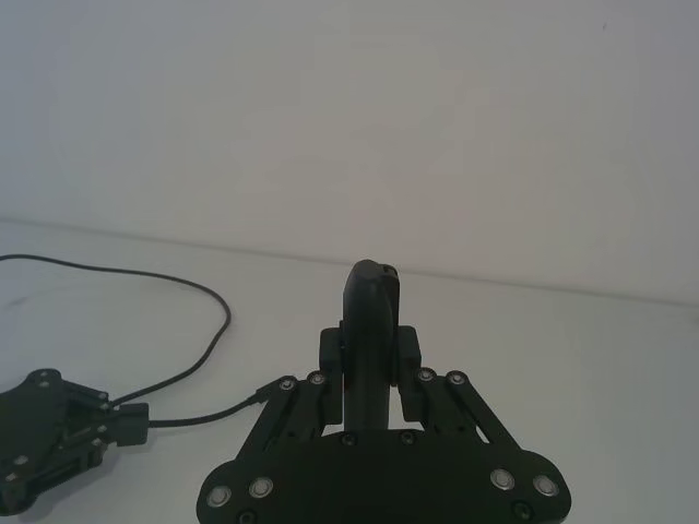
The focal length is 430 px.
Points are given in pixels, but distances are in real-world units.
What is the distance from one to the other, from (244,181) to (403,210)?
21.9 centimetres

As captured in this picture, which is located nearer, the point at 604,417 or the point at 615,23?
the point at 604,417

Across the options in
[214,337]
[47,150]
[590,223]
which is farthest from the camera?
[47,150]

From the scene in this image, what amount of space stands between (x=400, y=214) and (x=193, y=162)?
29.1 centimetres

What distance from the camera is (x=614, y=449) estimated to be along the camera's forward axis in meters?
0.308

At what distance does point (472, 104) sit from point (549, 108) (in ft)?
0.266

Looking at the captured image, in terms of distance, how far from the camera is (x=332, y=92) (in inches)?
19.70

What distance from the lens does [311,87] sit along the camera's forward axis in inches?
19.81

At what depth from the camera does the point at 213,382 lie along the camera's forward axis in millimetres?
358

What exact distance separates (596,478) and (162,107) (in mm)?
607

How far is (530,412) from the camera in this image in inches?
13.23

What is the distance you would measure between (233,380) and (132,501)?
11.5 cm

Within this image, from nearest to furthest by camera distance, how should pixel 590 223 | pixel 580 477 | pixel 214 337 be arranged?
1. pixel 580 477
2. pixel 214 337
3. pixel 590 223

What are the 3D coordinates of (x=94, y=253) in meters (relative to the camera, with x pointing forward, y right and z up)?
(0.572, -0.346, 0.011)

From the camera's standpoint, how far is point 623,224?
0.486 m

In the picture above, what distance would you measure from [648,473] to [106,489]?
361 millimetres

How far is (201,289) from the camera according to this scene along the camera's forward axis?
48.8 centimetres

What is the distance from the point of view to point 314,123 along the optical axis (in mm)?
523

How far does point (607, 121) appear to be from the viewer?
447 mm

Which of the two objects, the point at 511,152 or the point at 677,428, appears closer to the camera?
the point at 677,428

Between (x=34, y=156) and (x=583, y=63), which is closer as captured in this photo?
(x=583, y=63)

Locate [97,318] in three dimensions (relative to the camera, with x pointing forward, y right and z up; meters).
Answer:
(0.439, -0.262, -0.058)

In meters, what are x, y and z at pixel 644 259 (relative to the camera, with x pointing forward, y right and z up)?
(0.496, 0.342, 0.003)
